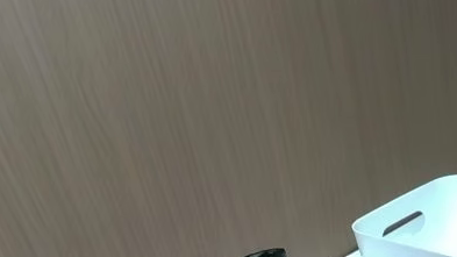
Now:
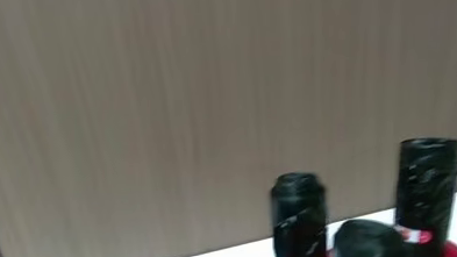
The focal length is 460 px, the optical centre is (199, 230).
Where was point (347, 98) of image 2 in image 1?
[204, 219]
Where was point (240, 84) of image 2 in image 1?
[106, 232]
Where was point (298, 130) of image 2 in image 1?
[170, 256]
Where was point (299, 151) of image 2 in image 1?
out of view
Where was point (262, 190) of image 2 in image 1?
out of view
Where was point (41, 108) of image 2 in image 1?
out of view
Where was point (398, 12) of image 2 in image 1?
[224, 144]
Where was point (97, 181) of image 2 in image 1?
out of view
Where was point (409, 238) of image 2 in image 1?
out of view
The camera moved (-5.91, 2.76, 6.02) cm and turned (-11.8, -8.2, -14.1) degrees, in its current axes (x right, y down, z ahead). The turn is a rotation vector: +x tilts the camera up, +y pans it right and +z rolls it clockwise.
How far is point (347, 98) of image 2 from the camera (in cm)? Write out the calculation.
In image 1: (204, 219)
Lens distortion: small
Without the rotation = (204, 219) rotated by (11.8, 8.2, 14.1) degrees = (286, 132)
Shift in x = 286 - 347 = -61 px
Pixels from centre = 286 - 199 = 87 px
Depth = (focal length × move right - pixels from centre × move ahead) / shift = (460 × (-5.91) - 87 × 6.02) / (-61) = (-2718.6 - 523.74) / (-61) = -3242.34 / (-61) = 53.2 cm
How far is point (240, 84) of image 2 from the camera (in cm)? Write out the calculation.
In image 1: (106, 232)
Lens distortion: small
Without the rotation = (106, 232) rotated by (11.8, 8.2, 14.1) degrees = (185, 123)
Shift in x = 185 - 240 = -55 px
Pixels from centre = 185 - 199 = -14 px
Depth = (focal length × move right - pixels from centre × move ahead) / shift = (460 × (-5.91) - (-14) × 6.02) / (-55) = (-2718.6 - (-84.28)) / (-55) = -2634.32 / (-55) = 47.9 cm
